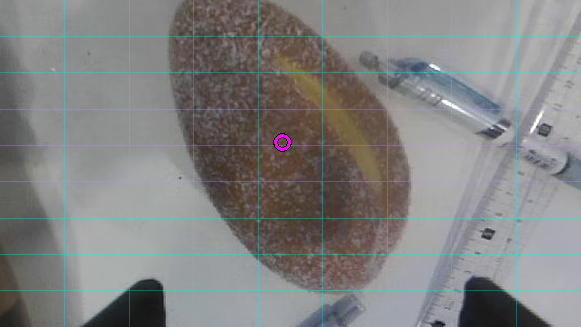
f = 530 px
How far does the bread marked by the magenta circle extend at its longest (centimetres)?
10.5
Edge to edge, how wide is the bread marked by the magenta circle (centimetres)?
5.5
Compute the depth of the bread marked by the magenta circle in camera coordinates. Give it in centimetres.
14.4
